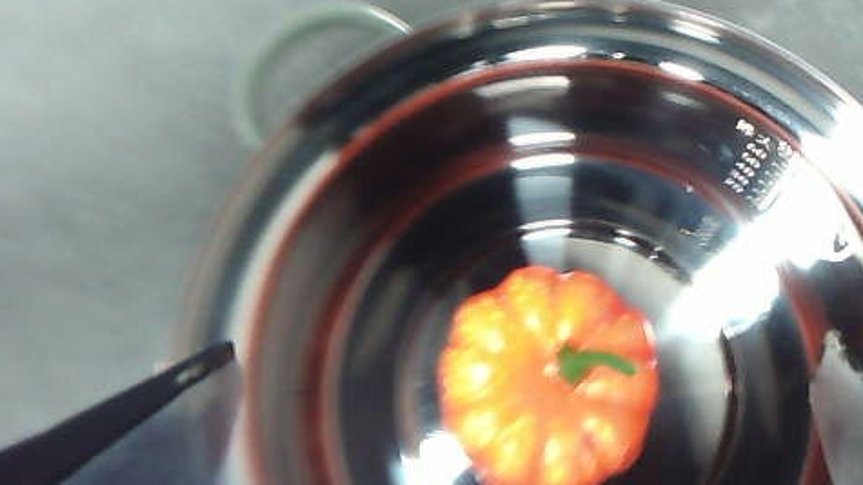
remaining TCP advance to the orange pumpkin? A rough figure will do.
Answer: Roughly 11 centimetres ahead of the tips.
